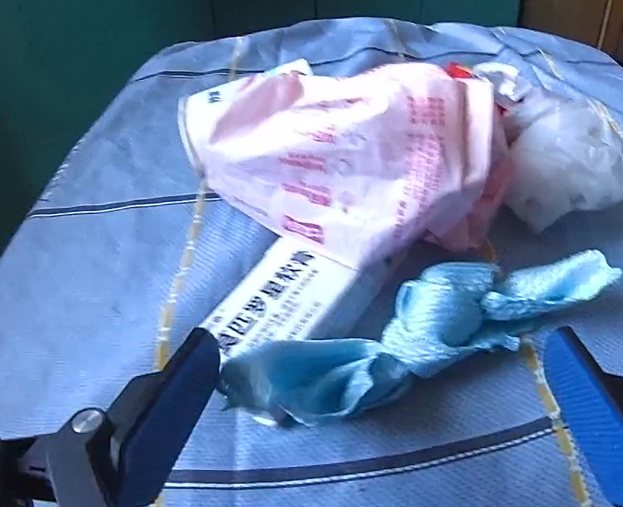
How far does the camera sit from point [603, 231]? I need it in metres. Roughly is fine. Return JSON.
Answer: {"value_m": 0.20}
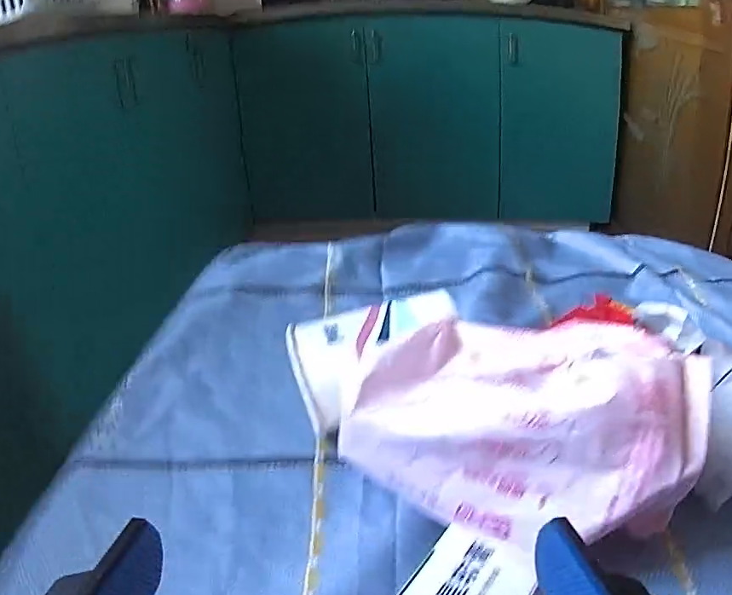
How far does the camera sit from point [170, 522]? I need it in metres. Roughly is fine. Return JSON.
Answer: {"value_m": 0.21}
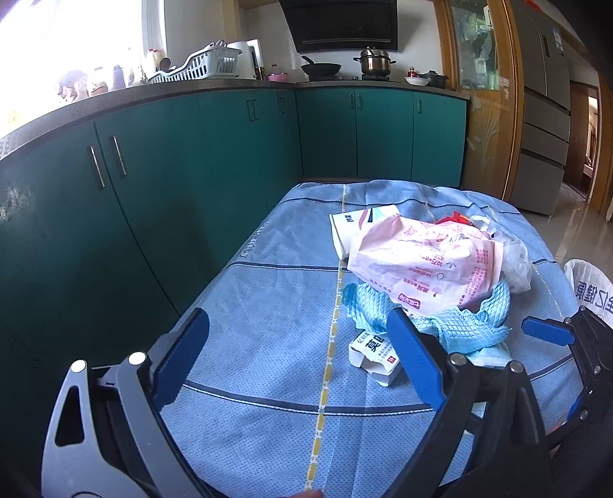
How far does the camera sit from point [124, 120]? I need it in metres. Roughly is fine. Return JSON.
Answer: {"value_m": 0.35}
